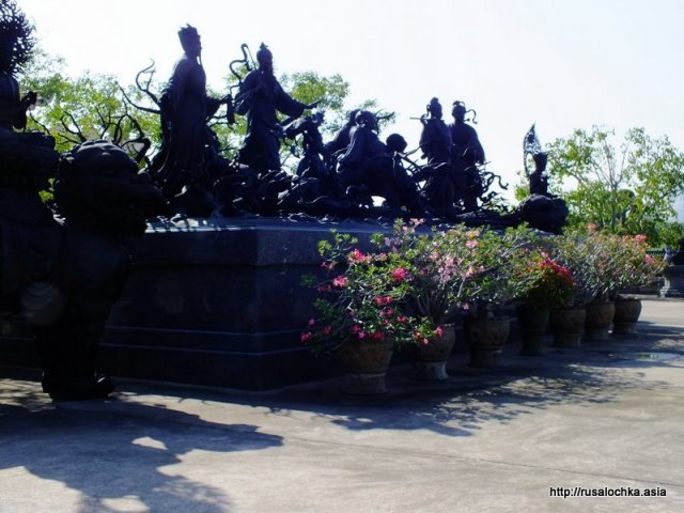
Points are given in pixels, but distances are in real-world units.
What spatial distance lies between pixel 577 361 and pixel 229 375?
4.26m

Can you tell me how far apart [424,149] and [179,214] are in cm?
699

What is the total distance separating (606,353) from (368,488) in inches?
273

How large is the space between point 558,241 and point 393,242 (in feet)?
13.5

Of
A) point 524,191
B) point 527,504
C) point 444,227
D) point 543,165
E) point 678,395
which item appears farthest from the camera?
point 524,191

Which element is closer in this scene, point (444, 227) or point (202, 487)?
point (202, 487)

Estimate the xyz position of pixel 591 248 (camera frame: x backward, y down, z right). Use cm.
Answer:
(-1170, -11, 357)

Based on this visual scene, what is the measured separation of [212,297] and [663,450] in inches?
176

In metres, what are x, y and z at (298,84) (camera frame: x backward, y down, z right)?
(-37.88, -7.94, -2.00)

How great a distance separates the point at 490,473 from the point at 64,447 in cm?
269

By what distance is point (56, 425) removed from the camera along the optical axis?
19.6 ft

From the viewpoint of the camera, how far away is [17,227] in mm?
6508

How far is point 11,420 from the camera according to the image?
6.20 m

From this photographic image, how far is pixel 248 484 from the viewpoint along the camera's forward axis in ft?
14.3

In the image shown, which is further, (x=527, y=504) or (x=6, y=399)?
(x=6, y=399)

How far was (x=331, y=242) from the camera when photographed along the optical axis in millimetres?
8758

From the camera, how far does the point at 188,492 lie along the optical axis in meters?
4.20

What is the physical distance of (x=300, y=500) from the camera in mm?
4059

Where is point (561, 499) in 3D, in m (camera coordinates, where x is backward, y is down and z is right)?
(-4.03, 1.20, 1.08)

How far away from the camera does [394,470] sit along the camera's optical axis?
4625mm

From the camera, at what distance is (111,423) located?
6.02 meters

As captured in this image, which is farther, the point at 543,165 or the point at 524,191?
the point at 524,191

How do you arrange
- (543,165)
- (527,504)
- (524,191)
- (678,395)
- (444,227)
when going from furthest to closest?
(524,191) > (543,165) > (444,227) > (678,395) > (527,504)
